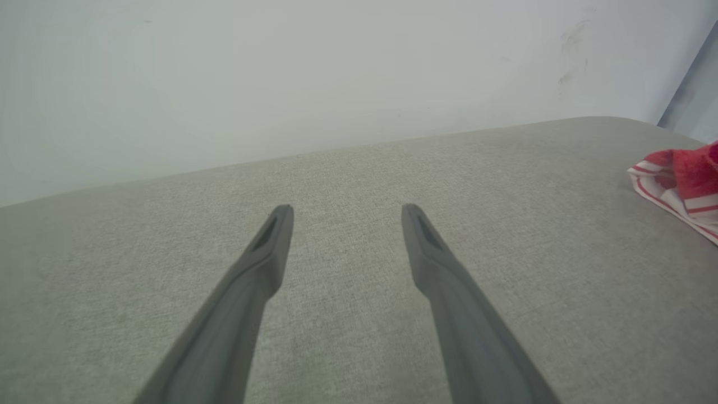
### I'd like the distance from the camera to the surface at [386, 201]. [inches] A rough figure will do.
approx. 10in

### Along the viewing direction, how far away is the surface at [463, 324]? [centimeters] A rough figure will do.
approx. 6cm

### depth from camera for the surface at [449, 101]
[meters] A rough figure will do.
approx. 0.59m

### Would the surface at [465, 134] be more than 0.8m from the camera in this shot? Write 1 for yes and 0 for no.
0

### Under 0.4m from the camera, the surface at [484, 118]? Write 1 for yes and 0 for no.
0

